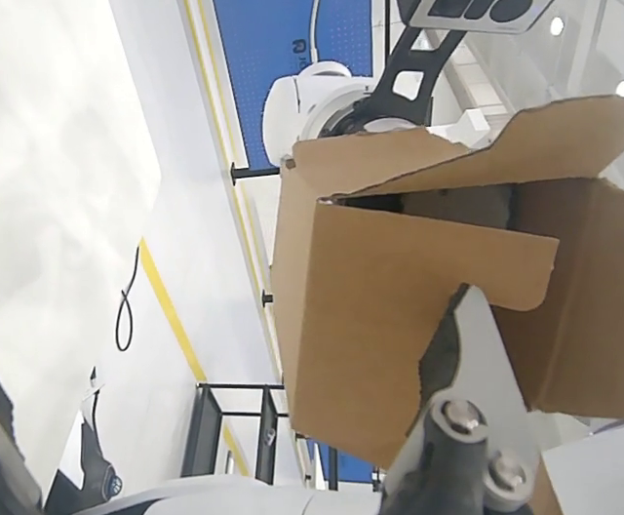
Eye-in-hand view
Of the carton at (373, 290) and the spot at (451, 208), which has the smaller depth? Answer: The carton at (373, 290)
If I'm looking through this camera, how far away is the spot at (446, 233), in millimetres? Answer: 133 mm
Pick the nearer of the spot at (529, 208) and the spot at (127, 111). Answer: The spot at (529, 208)
